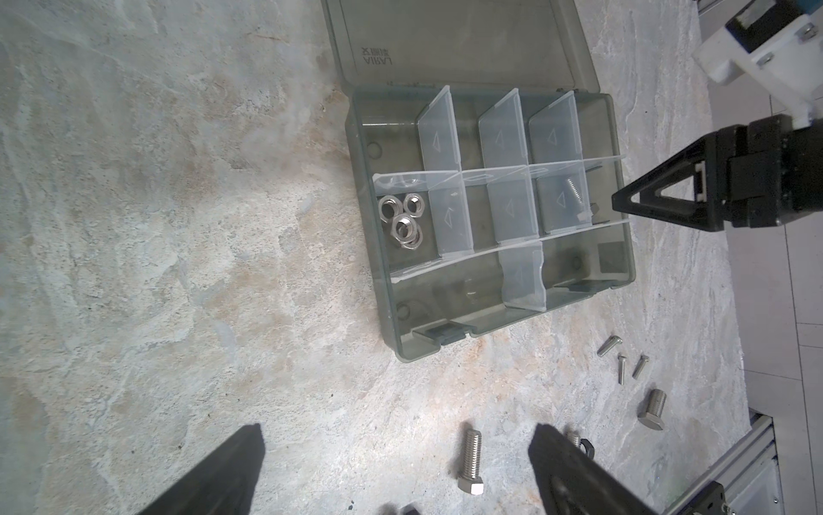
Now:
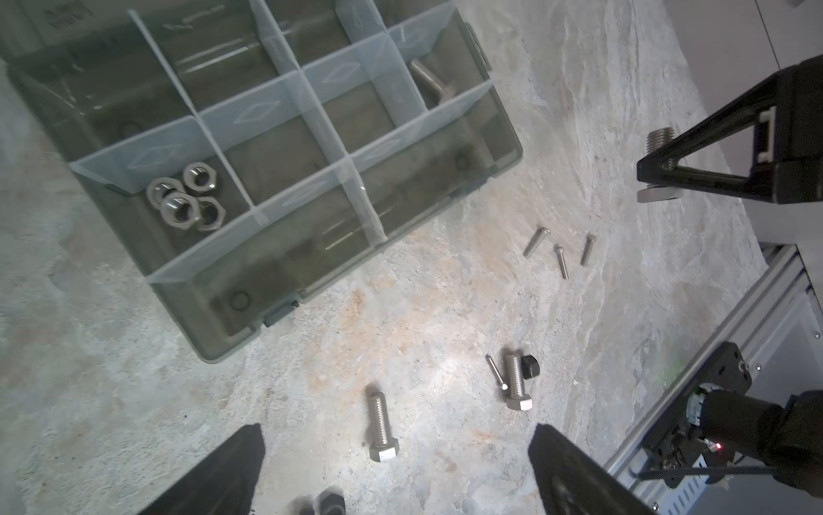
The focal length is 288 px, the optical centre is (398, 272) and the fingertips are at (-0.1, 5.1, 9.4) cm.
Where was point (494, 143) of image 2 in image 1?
[608, 260]
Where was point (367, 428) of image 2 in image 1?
[456, 458]
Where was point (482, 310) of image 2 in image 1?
[560, 387]
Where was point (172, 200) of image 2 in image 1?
[401, 217]
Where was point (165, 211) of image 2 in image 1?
[394, 224]
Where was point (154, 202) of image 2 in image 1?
[381, 212]
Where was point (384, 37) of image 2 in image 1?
[580, 163]
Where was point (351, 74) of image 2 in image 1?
[537, 172]
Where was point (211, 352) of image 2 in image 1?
[406, 354]
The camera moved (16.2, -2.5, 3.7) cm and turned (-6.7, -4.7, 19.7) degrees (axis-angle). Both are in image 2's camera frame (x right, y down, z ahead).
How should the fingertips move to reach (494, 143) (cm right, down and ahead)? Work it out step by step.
Same point in image 1: (608, 260)
Lens distortion: small
Without the rotation = (608, 260) rotated by (6.7, 4.7, -19.7) degrees = (628, 143)
Parallax in x = 628 - 494 = 134 px
Pixels from centre = 628 - 398 = 230 px
Depth = (focal length · move right - pixels from centre · move ahead) / parallax = (288 · 16.2 - 230 · 3.7) / 134 = (4665.6 - 851) / 134 = 3814.6 / 134 = 28.5 cm
Right of the camera ≈ 9.5 cm
Down from the camera ≈ -12.0 cm
From the fingertips = (right, down, depth) - fingertips = (9.5, -12.0, 28.5) - (-0.1, 5.1, 9.4) = (9.6, -17.1, 19.1) cm
Would the fingertips close on that exact spot? no
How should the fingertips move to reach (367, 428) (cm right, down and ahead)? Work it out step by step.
Same point in image 1: (456, 458)
Lens distortion: small
Without the rotation = (456, 458) rotated by (6.7, 4.7, -19.7) degrees = (529, 386)
Parallax in x = 529 - 367 = 162 px
Pixels from centre = 529 - 398 = 131 px
Depth = (focal length · move right - pixels from centre · move ahead) / parallax = (288 · 16.2 - 131 · 3.7) / 162 = (4665.6 - 484.7) / 162 = 4180.9 / 162 = 25.8 cm
Right of the camera ≈ -2.7 cm
Down from the camera ≈ 13.0 cm
From the fingertips = (right, down, depth) - fingertips = (-2.7, 13.0, 25.8) - (-0.1, 5.1, 9.4) = (-2.6, 7.9, 16.4) cm
Would the fingertips close on that exact spot? no
